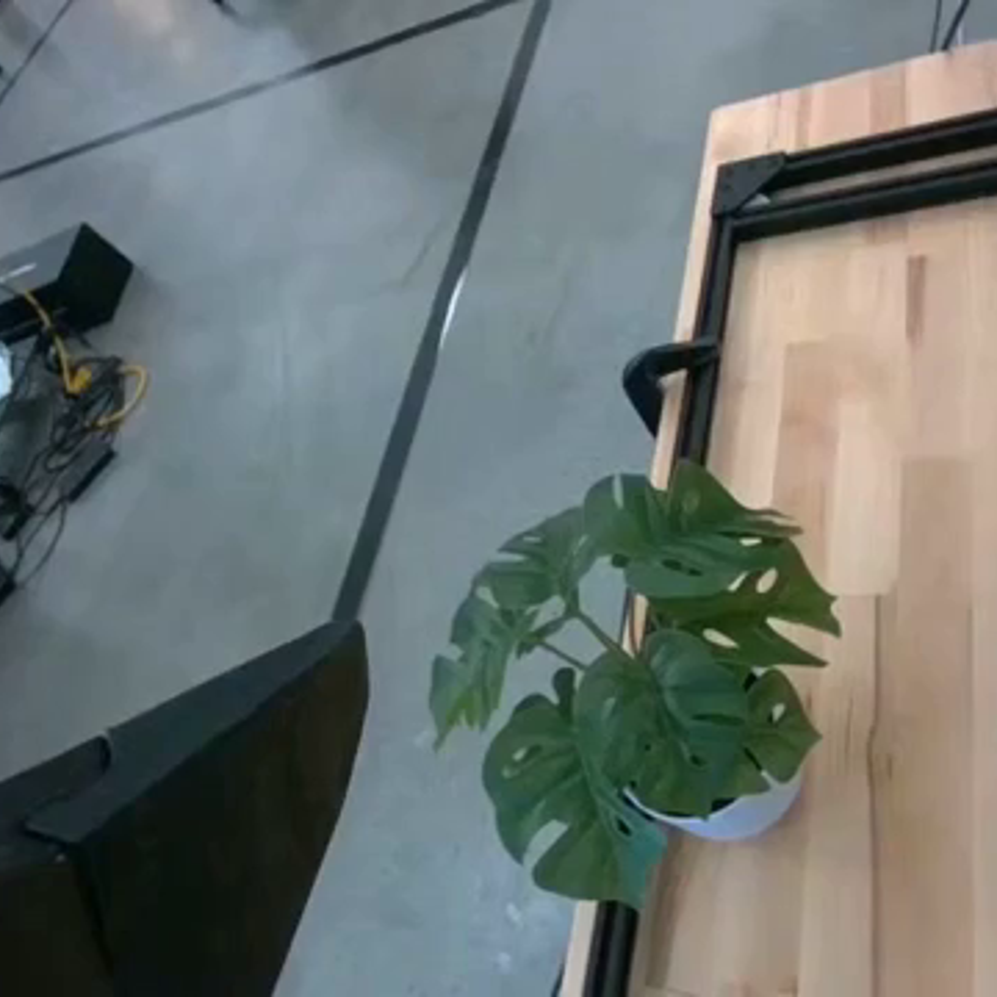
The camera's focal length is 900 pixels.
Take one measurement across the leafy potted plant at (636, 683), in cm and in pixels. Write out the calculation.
True size ≈ 17.1 cm
Endpoints: (486, 781), (809, 572)
Size in the image = √((809 - 486)² + (781 - 572)²) = 385 px
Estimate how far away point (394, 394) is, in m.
2.211
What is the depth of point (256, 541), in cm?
216.5
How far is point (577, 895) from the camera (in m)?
0.374
